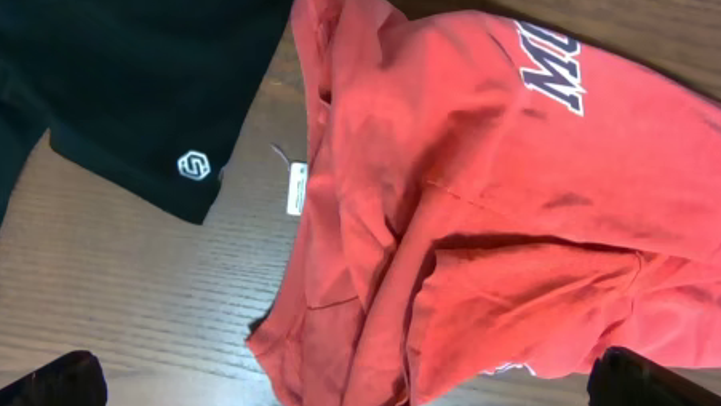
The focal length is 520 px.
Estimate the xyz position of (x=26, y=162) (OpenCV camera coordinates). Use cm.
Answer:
(-20.3, -2.5, 30.8)

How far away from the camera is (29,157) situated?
12.13 inches

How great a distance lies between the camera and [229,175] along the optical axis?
31.7 centimetres

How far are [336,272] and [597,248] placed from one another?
15.4 cm

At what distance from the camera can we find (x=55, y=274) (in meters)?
0.319

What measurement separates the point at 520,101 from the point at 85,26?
24.7cm

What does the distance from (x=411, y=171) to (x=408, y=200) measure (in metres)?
0.016

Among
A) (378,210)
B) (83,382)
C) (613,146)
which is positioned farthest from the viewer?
(613,146)

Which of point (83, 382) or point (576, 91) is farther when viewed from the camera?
point (576, 91)

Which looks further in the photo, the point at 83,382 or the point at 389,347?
the point at 389,347

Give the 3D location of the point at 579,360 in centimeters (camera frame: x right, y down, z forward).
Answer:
(13.2, 9.5, 31.6)

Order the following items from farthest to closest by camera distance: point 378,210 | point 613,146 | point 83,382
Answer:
point 613,146 → point 378,210 → point 83,382

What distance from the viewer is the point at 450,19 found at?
27.1 centimetres

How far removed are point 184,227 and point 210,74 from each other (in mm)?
95

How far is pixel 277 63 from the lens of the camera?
31.0 centimetres

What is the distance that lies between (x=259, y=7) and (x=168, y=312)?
0.644ft

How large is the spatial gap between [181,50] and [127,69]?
0.108ft

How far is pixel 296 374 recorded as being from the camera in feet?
1.068

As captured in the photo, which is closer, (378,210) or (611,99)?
(378,210)

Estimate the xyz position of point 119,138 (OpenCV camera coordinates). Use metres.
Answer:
(-0.140, -0.038, 0.297)

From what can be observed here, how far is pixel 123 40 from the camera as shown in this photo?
29.2 centimetres

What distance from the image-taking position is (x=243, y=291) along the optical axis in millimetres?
328

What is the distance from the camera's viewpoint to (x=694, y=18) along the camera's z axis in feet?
1.055
